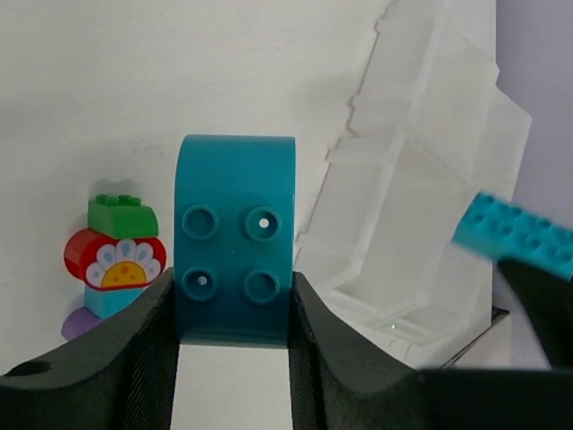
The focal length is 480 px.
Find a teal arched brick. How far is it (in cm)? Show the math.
Pixel: (235, 217)
Edge pixels: (230, 346), (236, 136)
Span in pixels = √((236 - 230)² + (346 - 136)²) = 210 px
True span ≈ 5.7 cm
Distance from the camera = focal length × true span / span in pixels = 480 × 5.7 / 210 = 13.0 cm
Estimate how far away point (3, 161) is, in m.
0.298
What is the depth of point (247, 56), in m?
0.404
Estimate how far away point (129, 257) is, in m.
0.326
